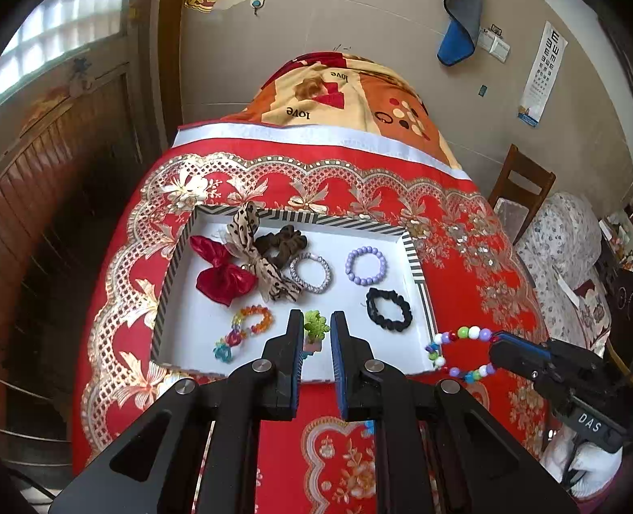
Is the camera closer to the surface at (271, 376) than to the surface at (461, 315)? yes
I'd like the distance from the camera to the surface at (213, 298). about 25.3 cm
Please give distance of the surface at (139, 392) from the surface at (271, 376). about 24.8 cm
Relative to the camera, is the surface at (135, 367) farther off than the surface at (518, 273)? no
